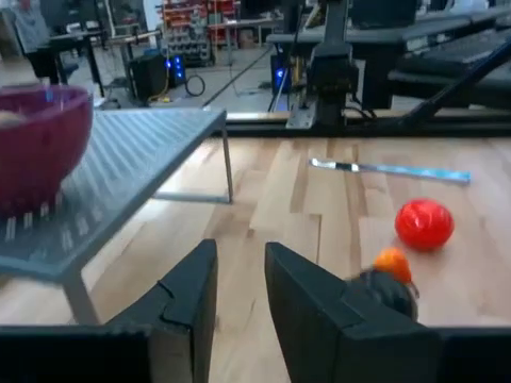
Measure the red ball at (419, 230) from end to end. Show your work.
True size ≈ 5.3 cm
Endpoints: (409, 246), (438, 203)
Size in pixels = √((438 − 409)² + (246 − 203)²) = 52 px
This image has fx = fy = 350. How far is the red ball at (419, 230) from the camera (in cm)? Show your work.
Depth = focal length × true size / size in pixels = 350 × 5.3 / 52 = 35.7 cm
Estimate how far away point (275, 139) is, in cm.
70.3
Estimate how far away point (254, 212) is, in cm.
46.7
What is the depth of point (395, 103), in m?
0.865
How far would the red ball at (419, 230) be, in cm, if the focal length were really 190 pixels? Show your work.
Depth = focal length × true size / size in pixels = 190 × 5.3 / 52 = 19.4 cm
